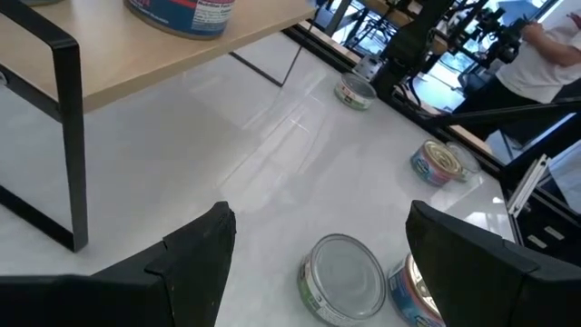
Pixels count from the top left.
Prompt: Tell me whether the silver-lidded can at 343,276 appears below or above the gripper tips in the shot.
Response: The silver-lidded can at 343,276 appears below the gripper tips in the shot.

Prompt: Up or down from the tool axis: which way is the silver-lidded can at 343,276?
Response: Move down.

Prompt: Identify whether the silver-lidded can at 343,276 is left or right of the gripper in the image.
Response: That's right.

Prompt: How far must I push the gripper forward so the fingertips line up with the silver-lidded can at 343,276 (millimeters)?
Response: Something like 139 mm.

